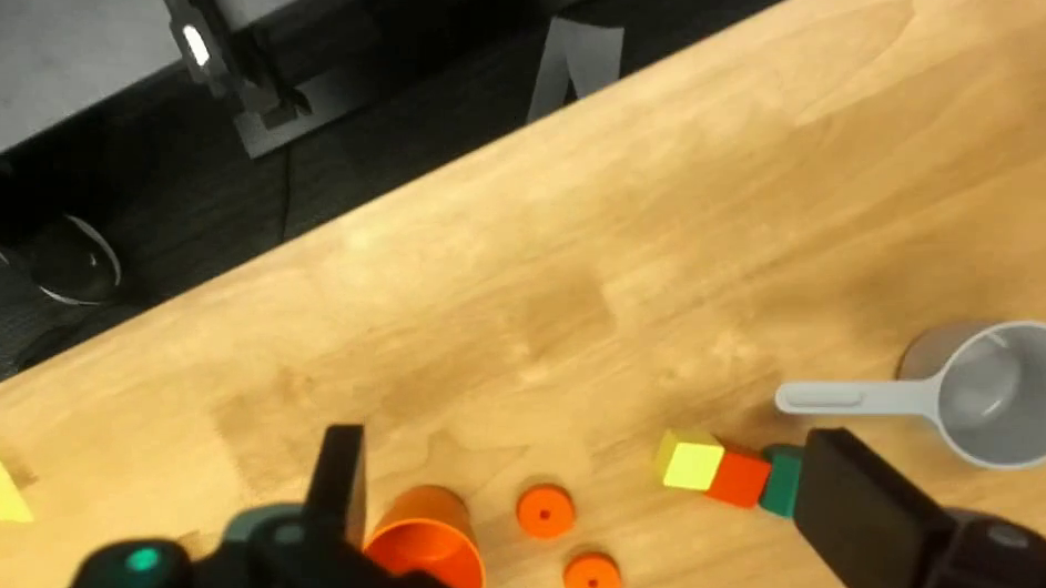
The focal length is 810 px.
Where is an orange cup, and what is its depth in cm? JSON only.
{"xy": [438, 546], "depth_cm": 54.3}
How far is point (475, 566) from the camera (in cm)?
49.8
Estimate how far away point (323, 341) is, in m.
0.53
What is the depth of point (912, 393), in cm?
45.4
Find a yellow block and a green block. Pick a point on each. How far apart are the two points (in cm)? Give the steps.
Yellow block: at (689, 454), depth ≈ 49.4 cm
Green block: at (783, 454), depth ≈ 49.9 cm
Gap across the image ≈ 5.9 cm
Depth gap = 49.9 − 49.4 = 0.5 cm
Total distance = √(gap across the image² + depth gap²) = √(5.9² + 0.5²) = 5.9 cm
